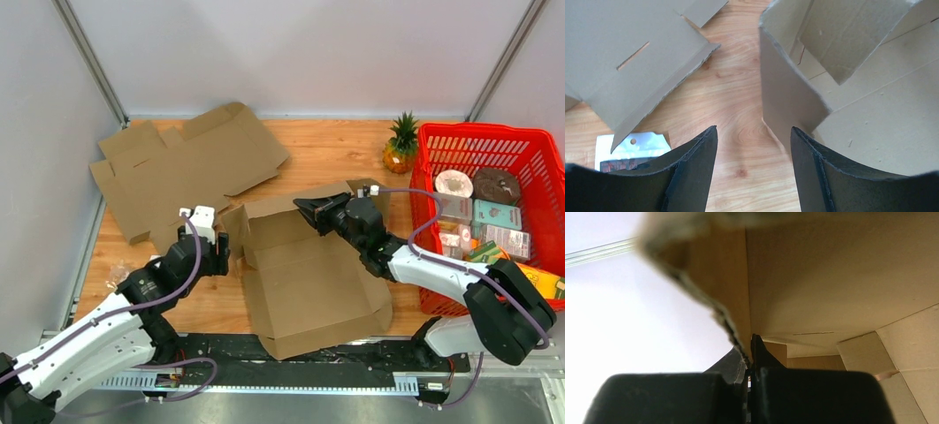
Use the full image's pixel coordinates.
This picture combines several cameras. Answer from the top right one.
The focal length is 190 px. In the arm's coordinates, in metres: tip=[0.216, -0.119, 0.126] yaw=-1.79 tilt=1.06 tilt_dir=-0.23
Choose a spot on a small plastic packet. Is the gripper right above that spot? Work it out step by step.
Small plastic packet: at (631, 148)
Where the gripper would land: (750, 134)
Error right in the image ~ -0.159 m
Error up in the image ~ -0.020 m
Image right, in the arm's axes = (cos(yaw), sin(yaw)) = (cos(-1.79), sin(-1.79)) = (-0.217, -0.976)
Image up, in the arm's axes = (-sin(yaw), cos(yaw)) = (0.976, -0.217)
Move = error right * image right + error up * image up = -0.159 * (-0.217, -0.976) + (-0.020) * (0.976, -0.217) = (0.015, 0.160) m
Goal = tip + move = (0.216, -0.119) + (0.015, 0.160) = (0.231, 0.041) m
Distance to move = sqrt(0.015**2 + 0.160**2) = 0.161 m
Lined up (within 0.02 m)? 0.161 >= 0.02, so no
